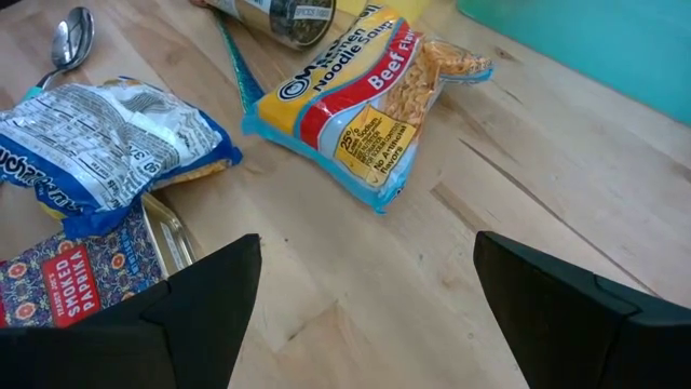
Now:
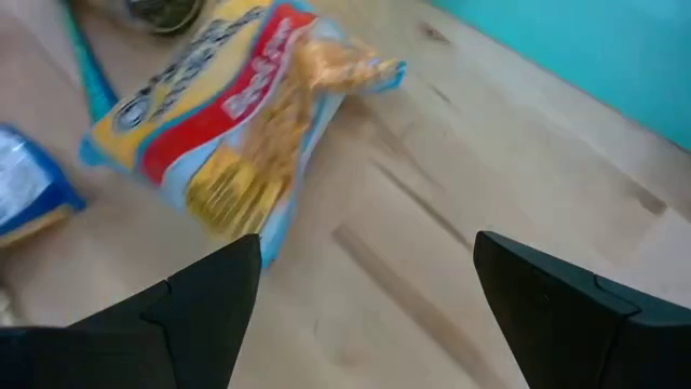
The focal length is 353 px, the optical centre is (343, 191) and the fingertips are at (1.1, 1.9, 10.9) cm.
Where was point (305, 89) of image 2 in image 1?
[434, 67]
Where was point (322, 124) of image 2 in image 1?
[434, 99]
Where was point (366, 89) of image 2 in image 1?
[469, 76]
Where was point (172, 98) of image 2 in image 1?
[329, 76]
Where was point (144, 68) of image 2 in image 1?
[281, 73]
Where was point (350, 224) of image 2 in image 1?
[446, 182]
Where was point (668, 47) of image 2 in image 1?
out of view
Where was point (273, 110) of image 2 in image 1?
[406, 84]
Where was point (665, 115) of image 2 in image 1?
out of view
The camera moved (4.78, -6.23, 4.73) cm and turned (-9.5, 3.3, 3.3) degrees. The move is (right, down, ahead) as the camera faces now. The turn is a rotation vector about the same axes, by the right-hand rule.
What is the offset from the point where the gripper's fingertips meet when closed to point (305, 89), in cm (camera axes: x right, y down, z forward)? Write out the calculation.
Same point in image 1: (434, 67)
Lens distortion: small
Without the rotation = (434, 67) rotated by (9.5, -3.3, -3.3) degrees = (409, -6)
Shift in x = 409 - 305 = 104 px
Pixels from centre = 409 - 343 = 66 px
Depth = (focal length * move right - pixels from centre * move ahead) / shift = (353 * 4.78 - 66 * 4.73) / 104 = (1687.34 - 312.18) / 104 = 1375.16 / 104 = 13.2 cm
Right of the camera = (x - centre x) * depth / focal length = (305 - 343) * 13.2 / 353 = -1.4 cm
Down from the camera = (y - centre y) * depth / focal length = (89 - 191) * 13.2 / 353 = -3.8 cm
From the fingertips = (right, down, depth) - fingertips = (-1.4, -3.8, 13.2) - (1.1, 1.9, 10.9) = (-2.5, -5.7, 2.3) cm
Is that point where the fingertips would close? no
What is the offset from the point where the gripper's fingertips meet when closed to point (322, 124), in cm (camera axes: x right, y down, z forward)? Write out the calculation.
Same point in image 1: (434, 99)
Lens distortion: small
Without the rotation = (434, 99) rotated by (9.5, -3.3, -3.3) degrees = (410, 30)
Shift in y = 30 - 124 = -94 px
Pixels from centre = 30 - 191 = -161 px
Depth = (focal length * move down - pixels from centre * move ahead) / shift = (353 * (-6.23) - (-161) * 4.73) / (-94) = (-2199.19 - (-761.53)) / (-94) = -1437.66 / (-94) = 15.3 cm
Right of the camera = (x - centre x) * depth / focal length = (322 - 343) * 15.3 / 353 = -0.9 cm
Down from the camera = (y - centre y) * depth / focal length = (124 - 191) * 15.3 / 353 = -2.9 cm
From the fingertips = (right, down, depth) - fingertips = (-0.9, -2.9, 15.3) - (1.1, 1.9, 10.9) = (-2.0, -4.8, 4.4) cm
Is that point where the fingertips would close? no
